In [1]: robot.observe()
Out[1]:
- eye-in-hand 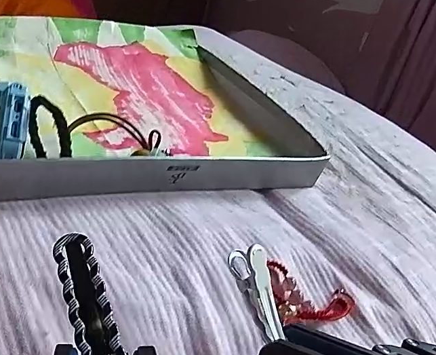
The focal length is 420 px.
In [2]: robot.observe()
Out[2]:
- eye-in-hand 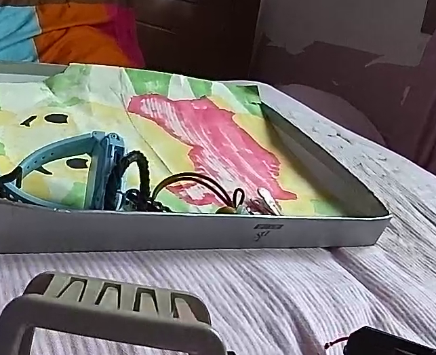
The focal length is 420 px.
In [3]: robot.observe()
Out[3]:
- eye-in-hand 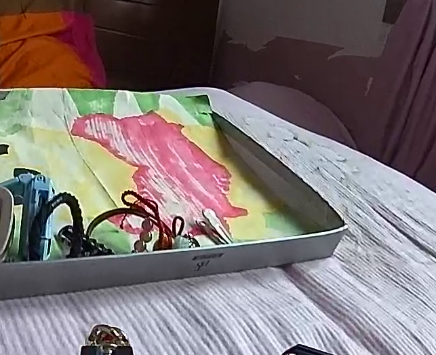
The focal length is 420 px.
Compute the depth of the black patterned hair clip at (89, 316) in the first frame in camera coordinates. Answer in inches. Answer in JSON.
{"result_in": 4.4}

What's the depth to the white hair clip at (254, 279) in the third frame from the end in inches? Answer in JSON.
{"result_in": 8.5}

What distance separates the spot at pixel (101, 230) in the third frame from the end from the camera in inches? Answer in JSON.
{"result_in": 8.3}

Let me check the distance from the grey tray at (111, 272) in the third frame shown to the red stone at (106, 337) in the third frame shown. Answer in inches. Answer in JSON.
{"result_in": 4.4}

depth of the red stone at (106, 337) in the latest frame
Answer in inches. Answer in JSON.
{"result_in": 4.4}

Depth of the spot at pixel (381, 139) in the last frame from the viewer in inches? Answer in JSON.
{"result_in": 46.9}

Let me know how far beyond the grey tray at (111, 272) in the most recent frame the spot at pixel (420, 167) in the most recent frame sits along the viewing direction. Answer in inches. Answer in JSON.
{"result_in": 33.7}

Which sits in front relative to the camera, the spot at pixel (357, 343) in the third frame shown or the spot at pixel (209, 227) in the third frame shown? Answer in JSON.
{"result": "spot at pixel (357, 343) in the third frame shown"}

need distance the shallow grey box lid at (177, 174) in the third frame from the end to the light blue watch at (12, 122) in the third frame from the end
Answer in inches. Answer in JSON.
{"result_in": 4.2}

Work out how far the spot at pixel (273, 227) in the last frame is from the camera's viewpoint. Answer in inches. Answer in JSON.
{"result_in": 14.7}

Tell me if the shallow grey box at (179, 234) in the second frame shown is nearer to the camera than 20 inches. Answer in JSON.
{"result": true}

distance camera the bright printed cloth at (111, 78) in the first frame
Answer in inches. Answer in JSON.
{"result_in": 15.6}

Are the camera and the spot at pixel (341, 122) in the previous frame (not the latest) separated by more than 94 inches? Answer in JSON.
{"result": false}

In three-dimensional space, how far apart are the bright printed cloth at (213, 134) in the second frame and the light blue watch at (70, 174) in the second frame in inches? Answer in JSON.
{"result_in": 7.8}

